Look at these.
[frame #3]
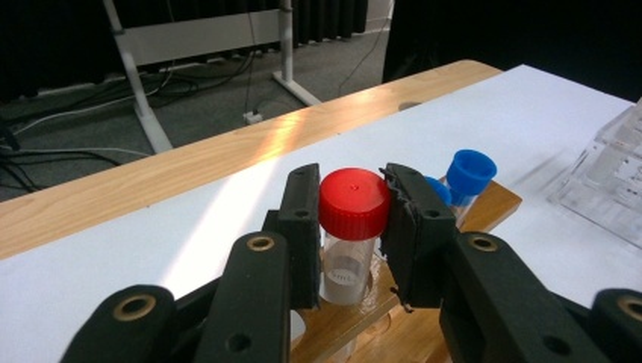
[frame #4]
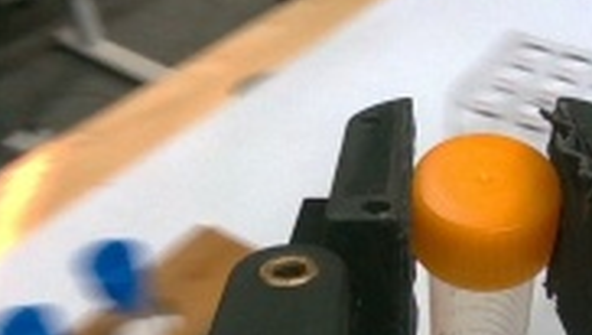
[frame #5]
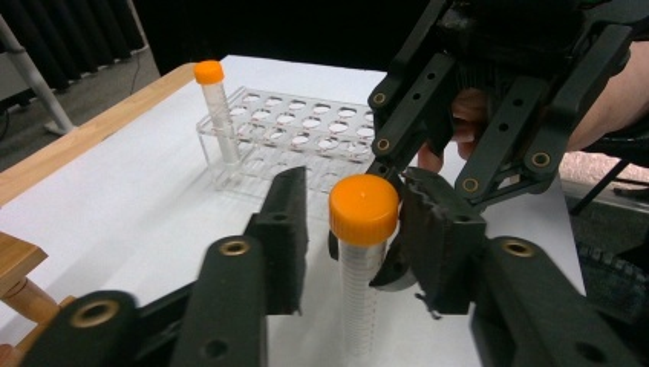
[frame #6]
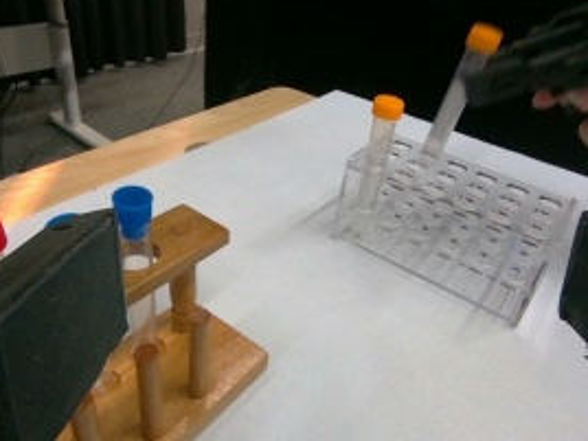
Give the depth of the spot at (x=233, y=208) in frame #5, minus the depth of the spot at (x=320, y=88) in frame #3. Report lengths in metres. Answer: -1.532 meters.
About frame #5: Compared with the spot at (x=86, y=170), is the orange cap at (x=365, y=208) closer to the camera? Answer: Yes.
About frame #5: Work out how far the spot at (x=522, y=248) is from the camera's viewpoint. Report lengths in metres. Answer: 0.066 meters.
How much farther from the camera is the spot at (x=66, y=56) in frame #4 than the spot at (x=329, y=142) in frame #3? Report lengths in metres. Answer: 1.604 meters.
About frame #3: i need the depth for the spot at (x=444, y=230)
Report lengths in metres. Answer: 0.072 meters.
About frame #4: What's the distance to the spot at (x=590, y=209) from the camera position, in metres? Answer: 0.076 meters.
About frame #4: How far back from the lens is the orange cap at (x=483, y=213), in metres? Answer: 0.086 meters.
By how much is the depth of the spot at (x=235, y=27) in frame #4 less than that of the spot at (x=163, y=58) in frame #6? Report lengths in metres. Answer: 0.566 meters.
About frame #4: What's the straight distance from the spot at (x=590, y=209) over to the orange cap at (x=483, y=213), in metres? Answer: 0.014 meters.
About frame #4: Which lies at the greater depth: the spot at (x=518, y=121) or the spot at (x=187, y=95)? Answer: The spot at (x=187, y=95).
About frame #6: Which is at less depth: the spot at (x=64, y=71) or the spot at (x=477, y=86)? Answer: The spot at (x=477, y=86).
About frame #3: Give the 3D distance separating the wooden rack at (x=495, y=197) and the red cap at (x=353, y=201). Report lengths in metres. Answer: 0.113 meters.
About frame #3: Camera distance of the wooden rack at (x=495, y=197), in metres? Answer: 0.166 meters.
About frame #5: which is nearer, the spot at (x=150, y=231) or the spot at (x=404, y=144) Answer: The spot at (x=404, y=144).
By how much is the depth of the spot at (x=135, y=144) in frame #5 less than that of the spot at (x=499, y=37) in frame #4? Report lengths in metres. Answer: 0.134 meters.
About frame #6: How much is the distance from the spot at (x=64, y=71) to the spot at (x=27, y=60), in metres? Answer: 0.115 meters.
